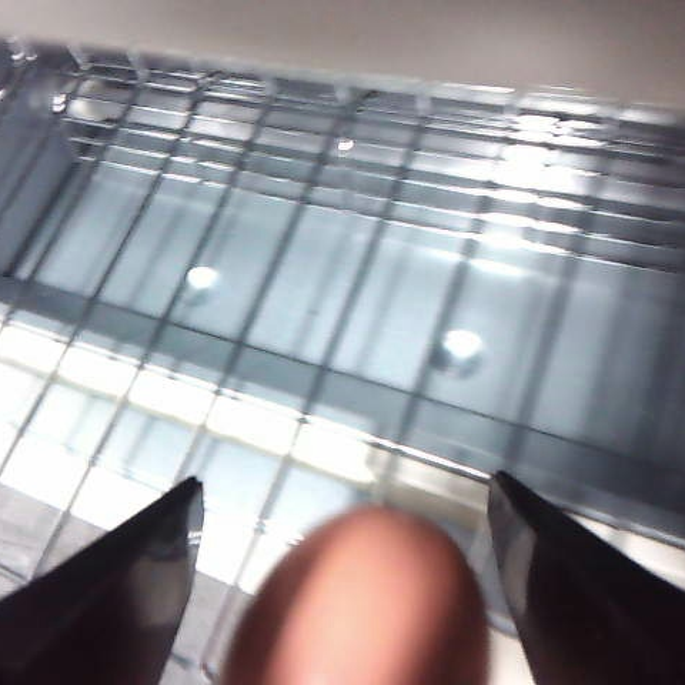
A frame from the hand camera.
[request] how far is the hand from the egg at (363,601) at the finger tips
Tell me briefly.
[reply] Straight-line range from the fingertips to the egg at (363,601): 2.2 cm.
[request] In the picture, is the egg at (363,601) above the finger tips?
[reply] No.
